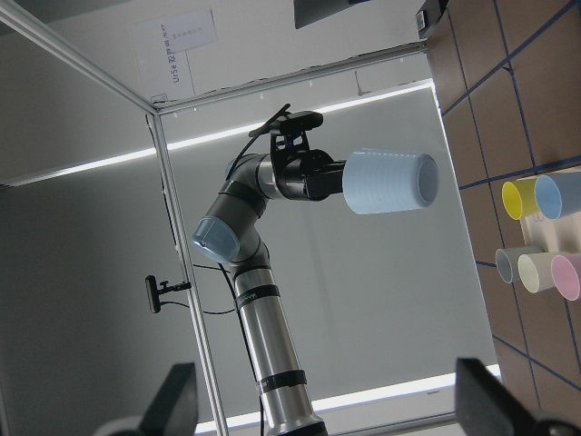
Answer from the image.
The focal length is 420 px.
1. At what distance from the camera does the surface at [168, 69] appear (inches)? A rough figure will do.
105 in
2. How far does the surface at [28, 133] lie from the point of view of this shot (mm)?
2663 mm
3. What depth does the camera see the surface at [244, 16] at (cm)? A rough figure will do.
264 cm
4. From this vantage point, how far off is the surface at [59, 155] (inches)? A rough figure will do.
104 in
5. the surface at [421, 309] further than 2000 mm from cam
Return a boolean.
true
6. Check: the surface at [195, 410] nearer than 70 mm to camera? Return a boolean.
false
